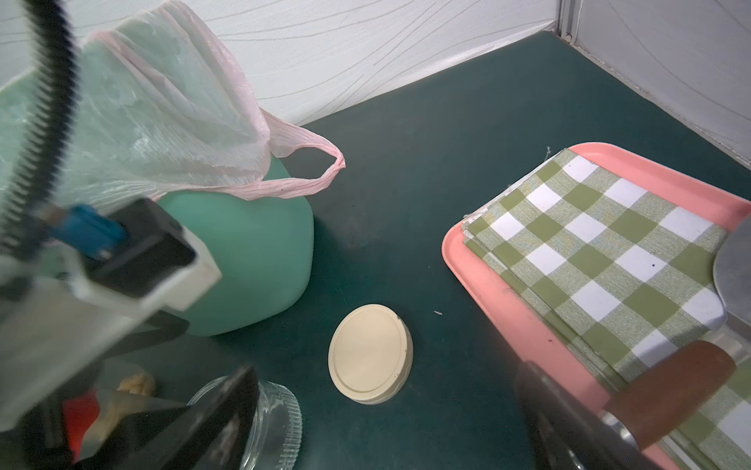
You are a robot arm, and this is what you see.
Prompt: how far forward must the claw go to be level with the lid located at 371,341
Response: 118 millimetres

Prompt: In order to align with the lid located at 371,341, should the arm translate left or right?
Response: left

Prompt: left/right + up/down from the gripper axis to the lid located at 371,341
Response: 14 millimetres to the left, 115 millimetres down

